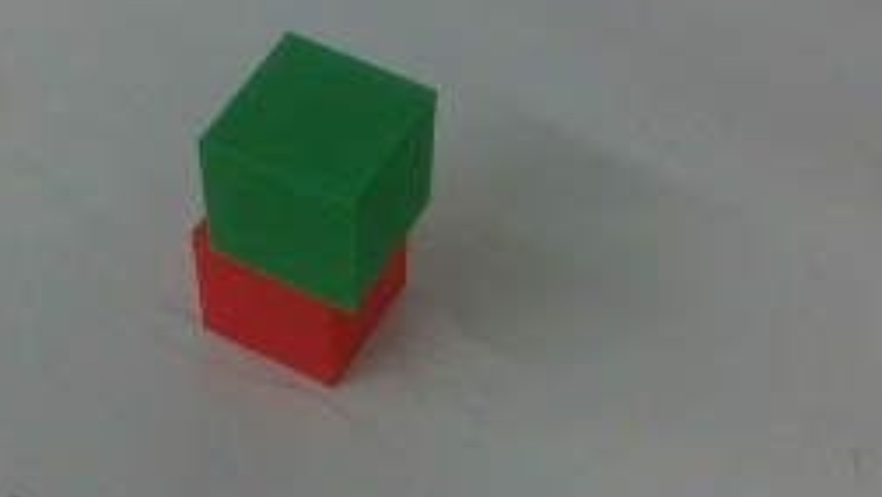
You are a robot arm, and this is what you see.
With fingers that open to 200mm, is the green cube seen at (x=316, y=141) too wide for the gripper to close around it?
No
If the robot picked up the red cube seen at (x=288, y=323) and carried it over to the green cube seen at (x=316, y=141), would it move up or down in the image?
Up
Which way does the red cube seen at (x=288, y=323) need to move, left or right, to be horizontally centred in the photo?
Right
